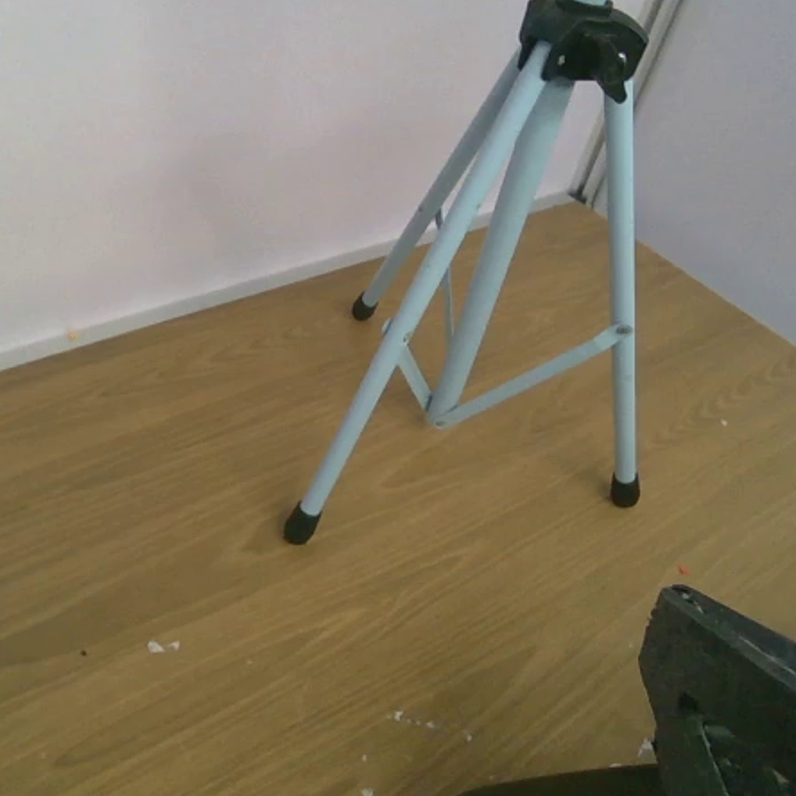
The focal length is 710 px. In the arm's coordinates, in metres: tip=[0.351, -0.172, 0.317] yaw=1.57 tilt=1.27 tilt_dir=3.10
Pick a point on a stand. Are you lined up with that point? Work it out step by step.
Stand: pixel (576, 38)
Going straight down, the gripper lands: below the picture
Error right in the picture ~ 0.121 m
Error up in the picture ~ 0.280 m
Picture right, in the arm's axes = (cos(yaw), sin(yaw)) = (cos(1.57), sin(1.57)) = (0.001, 1.000)
Picture up, in the arm's axes = (-sin(yaw), cos(yaw)) = (-1.000, 0.001)
Move = error right * picture right + error up * picture up = 0.121 * (0.001, 1.000) + 0.280 * (-1.000, 0.001) = (-0.280, 0.121) m
Goal = tip + move = (0.351, -0.172) + (-0.280, 0.121) = (0.071, -0.051) m
Distance to move = sqrt((-0.280)**2 + 0.121**2) = 0.305 m
Lined up (within 0.02 m)? 0.305 >= 0.02, so no
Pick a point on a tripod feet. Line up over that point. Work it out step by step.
Tripod feet: pixel (300, 526)
Going straight down, the gripper lands: below the picture
Error right in the picture ~ 0.026 m
Error up in the picture ~ 0.216 m
Picture right, in the arm's axes = (cos(yaw), sin(yaw)) = (cos(1.57), sin(1.57)) = (0.001, 1.000)
Picture up, in the arm's axes = (-sin(yaw), cos(yaw)) = (-1.000, 0.001)
Move = error right * picture right + error up * picture up = 0.026 * (0.001, 1.000) + 0.216 * (-1.000, 0.001) = (-0.216, 0.026) m
Goal = tip + move = (0.351, -0.172) + (-0.216, 0.026) = (0.135, -0.146) m
Distance to move = sqrt((-0.216)**2 + 0.026**2) = 0.218 m
Already lined up (within 0.02 m)? 0.218 >= 0.02, so no
